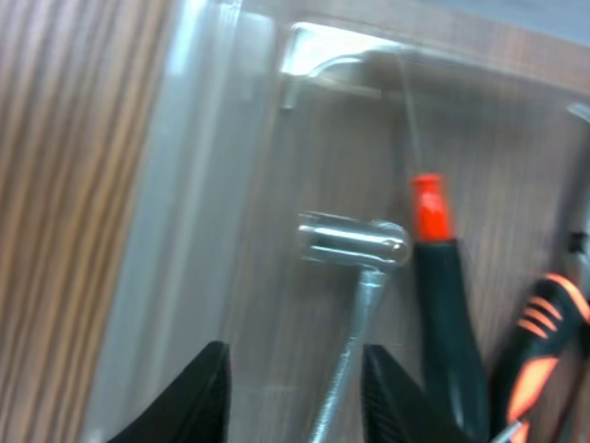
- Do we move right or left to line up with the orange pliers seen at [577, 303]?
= right
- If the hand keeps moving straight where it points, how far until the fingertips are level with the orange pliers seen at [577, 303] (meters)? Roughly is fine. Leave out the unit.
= 0.06
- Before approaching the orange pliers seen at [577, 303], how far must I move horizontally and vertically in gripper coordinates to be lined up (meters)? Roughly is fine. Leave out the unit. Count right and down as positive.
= (0.11, 0.03)
